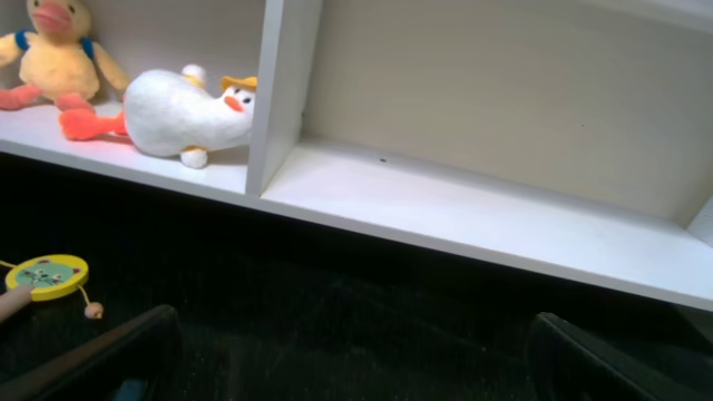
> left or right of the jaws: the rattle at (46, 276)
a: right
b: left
b: left
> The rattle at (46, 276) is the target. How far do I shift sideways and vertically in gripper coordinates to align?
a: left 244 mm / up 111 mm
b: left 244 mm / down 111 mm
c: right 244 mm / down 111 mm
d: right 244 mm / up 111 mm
b: left 244 mm / down 111 mm
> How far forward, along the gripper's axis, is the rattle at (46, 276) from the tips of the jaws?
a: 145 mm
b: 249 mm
a: 145 mm
